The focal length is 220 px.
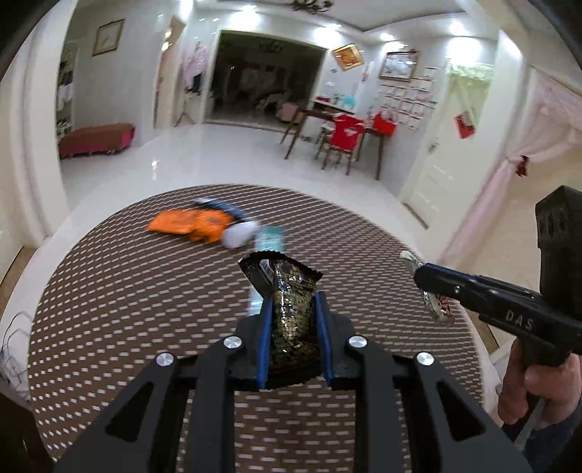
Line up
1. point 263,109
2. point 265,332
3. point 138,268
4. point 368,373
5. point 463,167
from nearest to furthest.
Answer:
1. point 368,373
2. point 265,332
3. point 138,268
4. point 463,167
5. point 263,109

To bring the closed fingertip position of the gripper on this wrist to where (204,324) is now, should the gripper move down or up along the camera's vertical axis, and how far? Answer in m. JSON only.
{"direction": "down", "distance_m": 0.041}

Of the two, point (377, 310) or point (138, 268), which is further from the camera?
point (377, 310)

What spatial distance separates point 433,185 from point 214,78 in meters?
4.504

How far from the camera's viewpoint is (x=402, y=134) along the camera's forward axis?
2.565 m

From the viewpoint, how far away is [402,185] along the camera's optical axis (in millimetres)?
2642

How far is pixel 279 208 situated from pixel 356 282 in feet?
0.583

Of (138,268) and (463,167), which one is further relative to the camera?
(463,167)

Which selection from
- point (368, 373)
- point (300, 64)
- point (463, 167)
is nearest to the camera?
point (368, 373)

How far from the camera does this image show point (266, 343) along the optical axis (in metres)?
0.081

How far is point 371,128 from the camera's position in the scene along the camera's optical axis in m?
2.742

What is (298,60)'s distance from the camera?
3.638m

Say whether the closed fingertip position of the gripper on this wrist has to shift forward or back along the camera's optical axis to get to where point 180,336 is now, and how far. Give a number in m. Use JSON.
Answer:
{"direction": "forward", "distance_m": 0.043}

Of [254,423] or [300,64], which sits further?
[300,64]

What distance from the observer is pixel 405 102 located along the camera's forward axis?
2436mm

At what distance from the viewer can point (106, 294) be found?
0.177 metres

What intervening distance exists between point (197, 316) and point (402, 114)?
11.259ft

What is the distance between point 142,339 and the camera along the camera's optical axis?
0.158 metres

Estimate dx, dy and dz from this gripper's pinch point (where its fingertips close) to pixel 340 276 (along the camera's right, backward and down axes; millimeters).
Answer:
(62, -152, 8)

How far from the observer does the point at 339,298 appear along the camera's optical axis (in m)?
0.253

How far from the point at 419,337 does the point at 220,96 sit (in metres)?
5.272

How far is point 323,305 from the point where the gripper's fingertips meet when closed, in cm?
2.9

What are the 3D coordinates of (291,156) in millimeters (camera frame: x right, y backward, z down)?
(-8, -3001, -1214)

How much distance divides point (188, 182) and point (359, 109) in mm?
3483

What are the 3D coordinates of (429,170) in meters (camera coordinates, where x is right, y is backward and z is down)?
(1.674, -2.274, -0.891)

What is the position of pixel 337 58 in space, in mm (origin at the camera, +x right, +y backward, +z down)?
(876, -3219, -3605)

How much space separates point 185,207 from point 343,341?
12.40 inches
